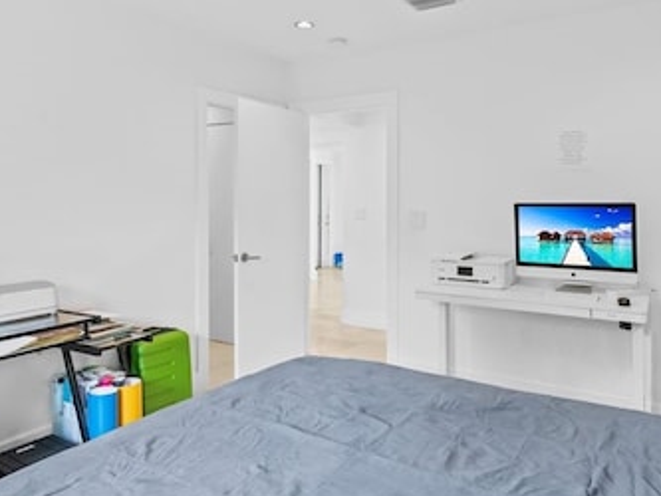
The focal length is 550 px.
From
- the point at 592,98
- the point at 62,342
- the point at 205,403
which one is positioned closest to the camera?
the point at 205,403

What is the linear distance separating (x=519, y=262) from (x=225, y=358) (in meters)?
2.56

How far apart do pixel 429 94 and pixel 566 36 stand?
976 millimetres

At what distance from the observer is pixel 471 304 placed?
339cm

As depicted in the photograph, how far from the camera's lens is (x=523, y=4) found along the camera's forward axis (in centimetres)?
313

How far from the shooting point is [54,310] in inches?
109

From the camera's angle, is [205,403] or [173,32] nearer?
[205,403]

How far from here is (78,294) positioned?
3.13 metres

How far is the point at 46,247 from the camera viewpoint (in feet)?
9.73

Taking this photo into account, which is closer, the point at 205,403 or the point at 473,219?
the point at 205,403

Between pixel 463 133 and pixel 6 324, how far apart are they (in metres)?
2.90

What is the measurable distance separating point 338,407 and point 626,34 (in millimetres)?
2831

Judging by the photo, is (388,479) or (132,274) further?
(132,274)

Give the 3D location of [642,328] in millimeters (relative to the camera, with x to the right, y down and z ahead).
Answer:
(1671, 420, 2926)

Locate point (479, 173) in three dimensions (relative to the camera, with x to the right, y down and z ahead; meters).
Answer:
(1.03, -0.52, 3.71)

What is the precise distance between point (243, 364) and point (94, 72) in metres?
2.16

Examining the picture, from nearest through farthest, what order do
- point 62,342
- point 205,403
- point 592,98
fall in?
point 205,403 < point 62,342 < point 592,98

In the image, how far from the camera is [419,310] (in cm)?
400

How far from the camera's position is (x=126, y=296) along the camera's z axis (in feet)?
11.1

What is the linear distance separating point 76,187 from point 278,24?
1612mm

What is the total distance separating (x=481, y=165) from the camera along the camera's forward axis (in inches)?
146

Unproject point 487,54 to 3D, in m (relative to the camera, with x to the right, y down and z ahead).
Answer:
(1.08, -1.34, 3.62)

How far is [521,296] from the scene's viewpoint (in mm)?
3238
